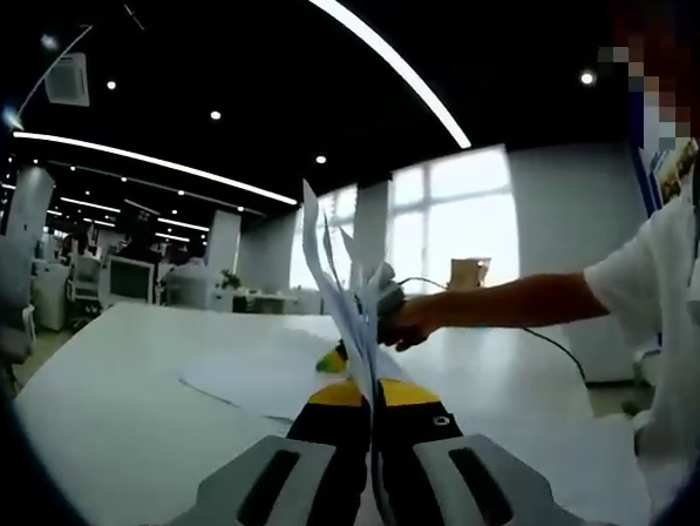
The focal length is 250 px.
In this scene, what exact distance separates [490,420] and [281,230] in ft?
18.674

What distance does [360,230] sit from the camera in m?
3.710

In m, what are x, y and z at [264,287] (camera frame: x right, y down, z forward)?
(-2.044, 0.566, 5.627)

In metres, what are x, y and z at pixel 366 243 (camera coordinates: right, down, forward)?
(0.239, -0.281, 3.579)

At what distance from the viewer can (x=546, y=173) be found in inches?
75.00

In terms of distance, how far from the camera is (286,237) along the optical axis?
529.2 cm

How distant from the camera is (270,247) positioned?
18.980 ft

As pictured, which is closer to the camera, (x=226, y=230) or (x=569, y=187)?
(x=569, y=187)

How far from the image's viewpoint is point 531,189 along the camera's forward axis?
2.035 metres

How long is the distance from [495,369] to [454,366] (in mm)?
81

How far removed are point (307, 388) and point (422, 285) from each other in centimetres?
270.9

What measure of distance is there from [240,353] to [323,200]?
4.418 m

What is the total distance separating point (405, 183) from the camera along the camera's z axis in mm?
3289

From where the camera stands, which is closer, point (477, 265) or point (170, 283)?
point (477, 265)

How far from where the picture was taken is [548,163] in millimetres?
1894

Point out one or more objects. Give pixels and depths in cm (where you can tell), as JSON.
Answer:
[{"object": "white counter", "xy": [122, 404]}, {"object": "loose sheet", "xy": [257, 380], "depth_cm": 28.7}]

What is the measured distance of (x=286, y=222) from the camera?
17.855ft

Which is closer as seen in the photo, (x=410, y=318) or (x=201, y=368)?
(x=201, y=368)
